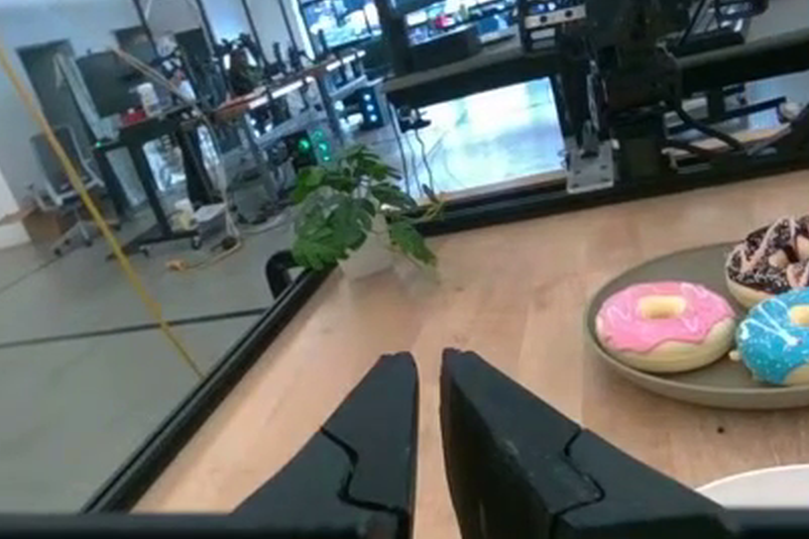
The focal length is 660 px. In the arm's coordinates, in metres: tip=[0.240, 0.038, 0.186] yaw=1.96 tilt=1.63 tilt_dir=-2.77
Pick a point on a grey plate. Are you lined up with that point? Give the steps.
Grey plate: at (719, 384)
Going straight down, the gripper lands: below the picture
Error right in the picture: about 0.158 m
Error up in the picture: about 0.250 m
Picture right, in the arm's axes = (cos(yaw), sin(yaw)) = (cos(1.96), sin(1.96)) = (-0.379, 0.925)
Picture up, in the arm's axes = (-sin(yaw), cos(yaw)) = (-0.925, -0.379)
Move = error right * picture right + error up * picture up = 0.158 * (-0.379, 0.925) + 0.250 * (-0.925, -0.379) = (-0.291, 0.051) m
Target = tip + move = (0.240, 0.038) + (-0.291, 0.051) = (-0.051, 0.089) m
Length of the move = sqrt((-0.291)^2 + 0.051^2) = 0.295 m
Lined up (within 0.02 m)? 0.295 >= 0.02, so no
